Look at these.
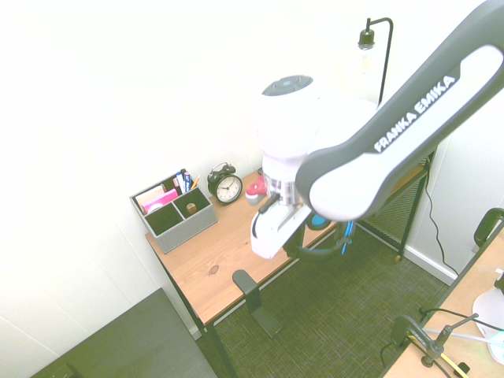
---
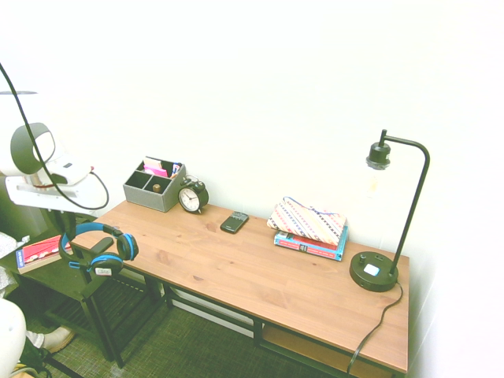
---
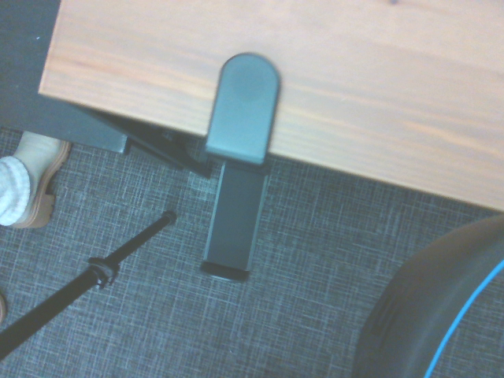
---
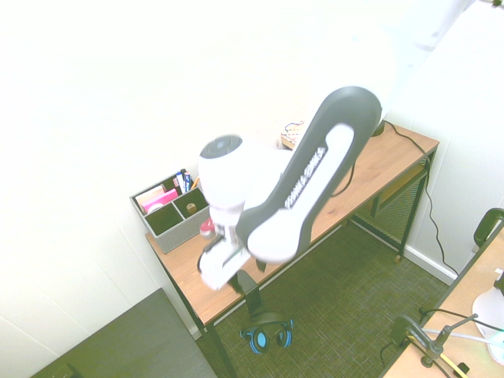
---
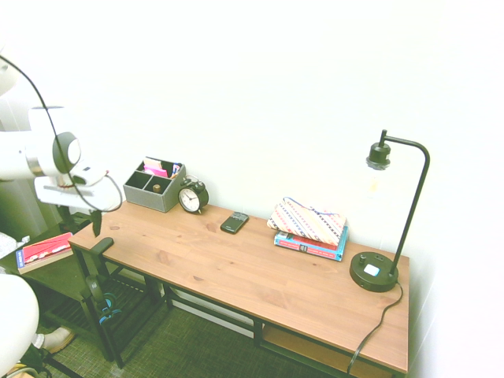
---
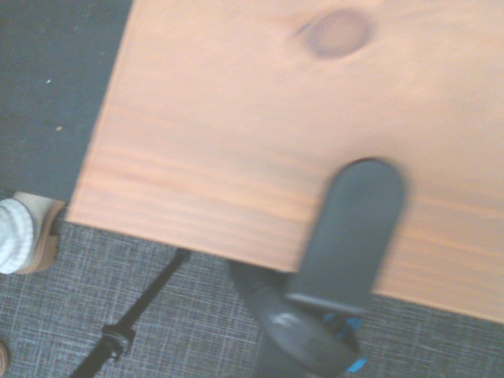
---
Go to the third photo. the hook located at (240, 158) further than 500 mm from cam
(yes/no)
no

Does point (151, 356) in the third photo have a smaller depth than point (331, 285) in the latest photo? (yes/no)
no

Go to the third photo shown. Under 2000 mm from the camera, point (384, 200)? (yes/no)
yes

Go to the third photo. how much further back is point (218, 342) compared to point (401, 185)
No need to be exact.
around 738 mm

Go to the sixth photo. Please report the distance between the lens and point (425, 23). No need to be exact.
around 209 mm

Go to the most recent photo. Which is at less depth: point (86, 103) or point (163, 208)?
point (163, 208)

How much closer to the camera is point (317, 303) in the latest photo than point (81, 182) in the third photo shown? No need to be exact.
850 mm

